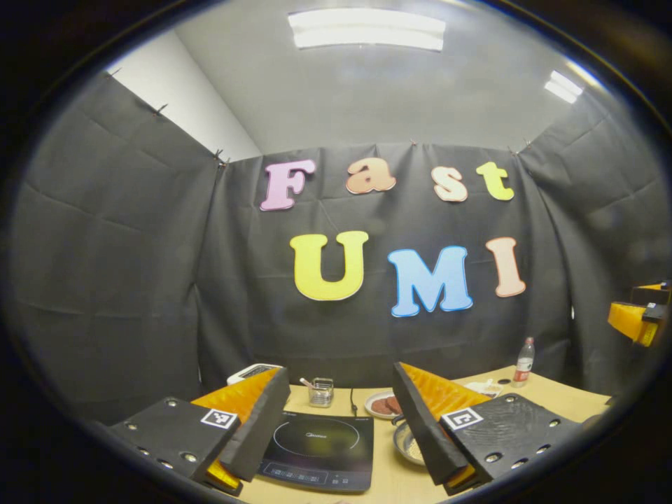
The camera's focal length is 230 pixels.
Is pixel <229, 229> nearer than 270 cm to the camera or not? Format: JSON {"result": true}
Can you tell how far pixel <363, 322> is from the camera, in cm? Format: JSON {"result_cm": 90.8}
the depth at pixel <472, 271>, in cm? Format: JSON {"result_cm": 90.1}
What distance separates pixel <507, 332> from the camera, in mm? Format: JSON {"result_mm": 792}
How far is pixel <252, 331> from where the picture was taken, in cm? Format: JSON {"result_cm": 93.1}
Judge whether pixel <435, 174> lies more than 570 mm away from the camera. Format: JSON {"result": true}
